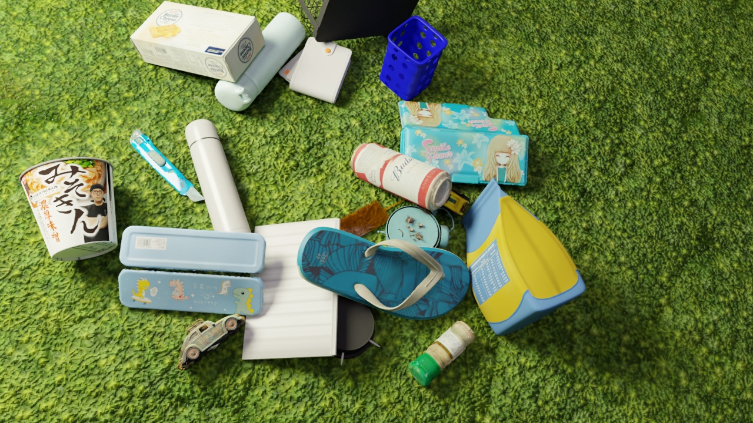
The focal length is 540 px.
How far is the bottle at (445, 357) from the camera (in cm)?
81.8
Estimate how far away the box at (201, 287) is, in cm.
78.7
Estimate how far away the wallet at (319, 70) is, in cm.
99.8
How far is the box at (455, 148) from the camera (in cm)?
96.9
